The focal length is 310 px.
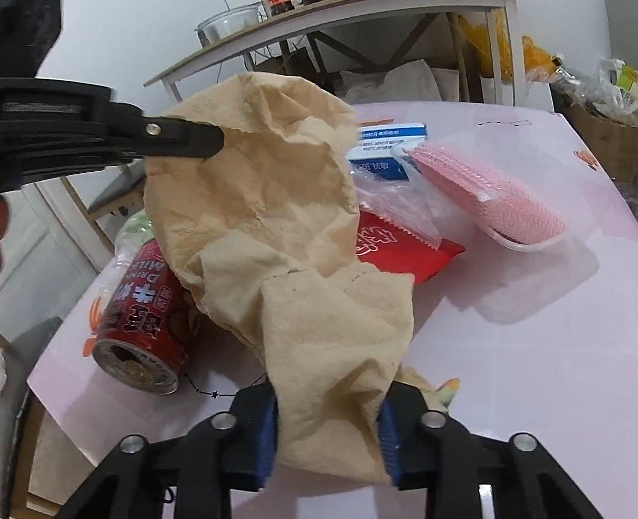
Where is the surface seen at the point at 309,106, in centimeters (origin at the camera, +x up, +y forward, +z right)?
(8.1, 15.2, -0.5)

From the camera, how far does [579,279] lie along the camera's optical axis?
14.8 centimetres

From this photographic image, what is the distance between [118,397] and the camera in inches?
6.99

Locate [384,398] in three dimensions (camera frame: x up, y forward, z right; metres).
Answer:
(-0.042, 0.087, 0.020)

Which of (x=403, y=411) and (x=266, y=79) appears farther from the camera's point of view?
(x=266, y=79)

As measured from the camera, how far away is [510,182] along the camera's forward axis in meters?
0.138

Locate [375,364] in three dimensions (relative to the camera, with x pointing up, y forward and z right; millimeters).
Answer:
(-32, 92, 18)

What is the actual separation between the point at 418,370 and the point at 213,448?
11.1 cm

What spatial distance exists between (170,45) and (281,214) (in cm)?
194.1

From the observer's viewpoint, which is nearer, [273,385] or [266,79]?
[273,385]

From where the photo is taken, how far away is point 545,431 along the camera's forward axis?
3.79 inches

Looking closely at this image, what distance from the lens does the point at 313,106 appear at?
6.01 inches

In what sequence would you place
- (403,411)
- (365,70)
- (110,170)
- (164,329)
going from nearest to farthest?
(403,411) → (164,329) → (110,170) → (365,70)

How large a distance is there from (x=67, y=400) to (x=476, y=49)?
1.859 metres

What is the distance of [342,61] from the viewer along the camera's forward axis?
63.83 inches

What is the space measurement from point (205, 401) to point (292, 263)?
107 mm

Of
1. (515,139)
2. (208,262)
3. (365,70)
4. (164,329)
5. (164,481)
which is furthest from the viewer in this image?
(365,70)

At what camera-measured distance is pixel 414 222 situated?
6.74 inches

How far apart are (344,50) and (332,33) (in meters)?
0.169

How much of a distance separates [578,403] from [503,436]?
0.044 m

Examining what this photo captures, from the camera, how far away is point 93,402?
7.04 inches

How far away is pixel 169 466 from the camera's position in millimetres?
59
